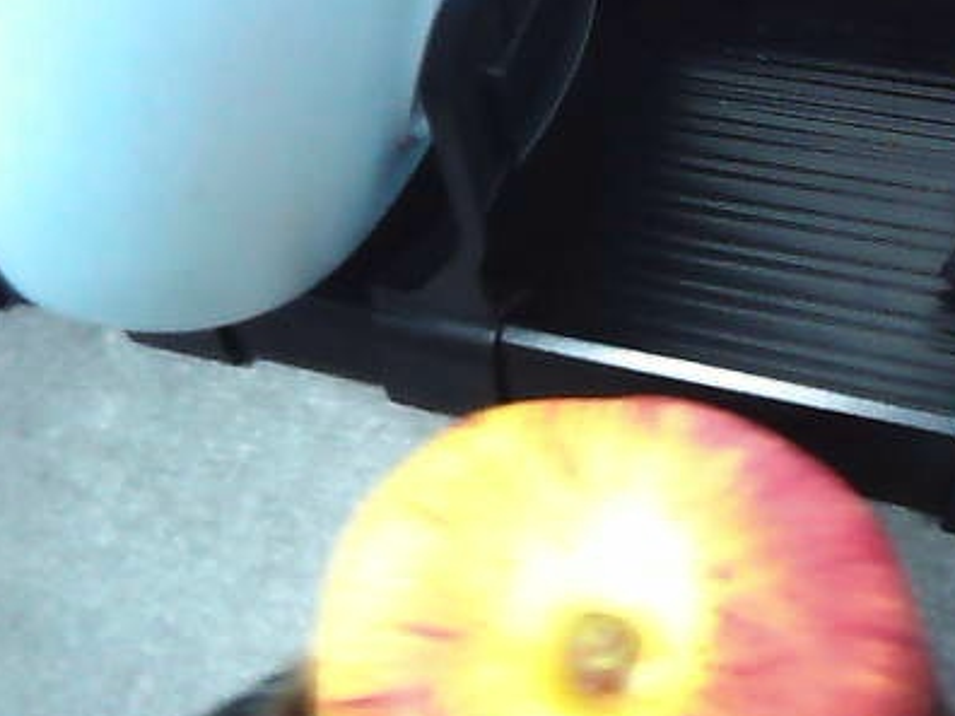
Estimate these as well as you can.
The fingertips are 35 millimeters off the countertop.
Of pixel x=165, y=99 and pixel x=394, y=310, pixel x=165, y=99 is higher.
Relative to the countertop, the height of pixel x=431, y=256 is 30 millimeters.
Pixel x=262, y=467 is 0 millimeters above the countertop.
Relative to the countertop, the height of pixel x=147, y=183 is 91 millimeters.
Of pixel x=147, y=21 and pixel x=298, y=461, pixel x=147, y=21 is higher.
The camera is 164 millimeters above the countertop.
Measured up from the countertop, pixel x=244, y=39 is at 102 millimeters.
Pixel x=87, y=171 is 95 millimeters above the countertop.
